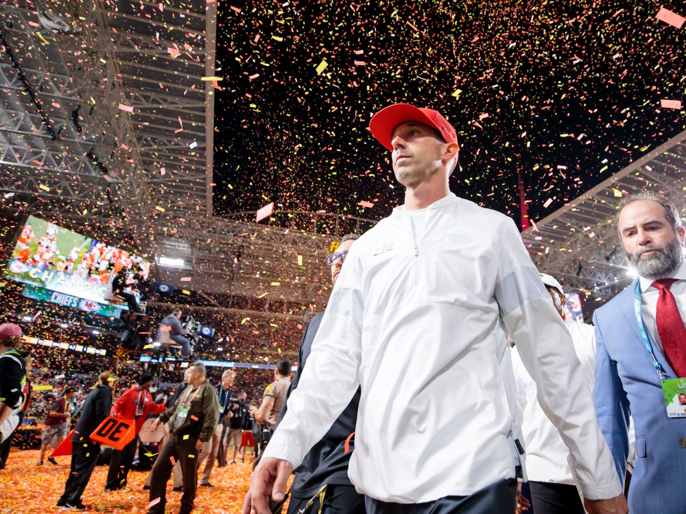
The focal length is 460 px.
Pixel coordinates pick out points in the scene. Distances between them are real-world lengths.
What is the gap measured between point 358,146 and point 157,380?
903cm

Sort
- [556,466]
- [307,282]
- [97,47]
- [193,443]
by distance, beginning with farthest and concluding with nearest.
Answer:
[307,282] → [97,47] → [193,443] → [556,466]

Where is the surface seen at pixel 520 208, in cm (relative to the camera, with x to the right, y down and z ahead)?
(569, -156, 1476)

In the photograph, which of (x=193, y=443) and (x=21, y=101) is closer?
(x=193, y=443)

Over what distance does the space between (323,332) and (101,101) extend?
10.5 metres

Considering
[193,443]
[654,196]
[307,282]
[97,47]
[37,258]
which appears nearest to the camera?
[654,196]

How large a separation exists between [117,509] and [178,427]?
161 centimetres

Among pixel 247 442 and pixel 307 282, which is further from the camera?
pixel 307 282

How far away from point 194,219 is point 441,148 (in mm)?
15047

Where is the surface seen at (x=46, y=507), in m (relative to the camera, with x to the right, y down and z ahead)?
(-3.75, 3.18, 5.91)

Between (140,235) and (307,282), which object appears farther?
(307,282)

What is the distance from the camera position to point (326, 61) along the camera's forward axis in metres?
10.1

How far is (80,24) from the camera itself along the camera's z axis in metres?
8.39

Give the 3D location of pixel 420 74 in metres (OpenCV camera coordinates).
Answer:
(1.60, -3.76, 9.51)

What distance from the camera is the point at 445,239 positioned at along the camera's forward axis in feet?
4.76

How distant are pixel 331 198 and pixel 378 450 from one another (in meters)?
16.3

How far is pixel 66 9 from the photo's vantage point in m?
8.14

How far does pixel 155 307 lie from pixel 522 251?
2470 centimetres

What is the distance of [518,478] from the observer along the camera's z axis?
1.67 metres

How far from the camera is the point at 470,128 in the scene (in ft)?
36.1

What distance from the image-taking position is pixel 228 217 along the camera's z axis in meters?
17.5

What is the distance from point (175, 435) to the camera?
5.62 meters

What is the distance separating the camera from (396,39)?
901cm
